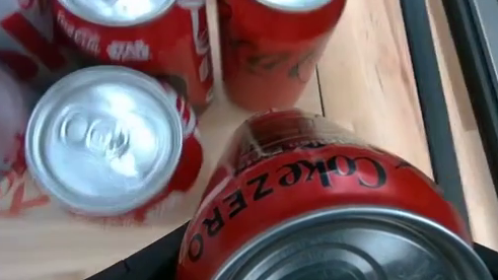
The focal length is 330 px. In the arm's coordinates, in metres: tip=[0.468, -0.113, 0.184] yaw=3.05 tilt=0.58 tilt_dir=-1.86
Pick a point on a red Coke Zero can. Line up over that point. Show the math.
Red Coke Zero can: at (322, 244)
Spot straight below the gripper: (312, 229)
Gap right in the image ≈ -0.009 m, after correcting for the viewing angle (in raw pixels, the point is right of the landing spot)
Gap up in the image ≈ -0.005 m
Image right, in the arm's axes = (cos(yaw), sin(yaw)) = (cos(3.05), sin(3.05)) = (-0.996, 0.091)
Image up, in the arm's axes = (-sin(yaw), cos(yaw)) = (-0.091, -0.996)
Move = gap right × image right + gap up × image up = -0.009 × (-0.996, 0.091) + (-0.005) × (-0.091, -0.996) = (0.009, 0.004) m
Goal = tip + move = (0.468, -0.113) + (0.009, 0.004) = (0.477, -0.109) m
Length of the move = √(0.009² + 0.004²) = 0.010 m
Lined up to begin with (within 0.02 m)? 0.010 < 0.02, so yes
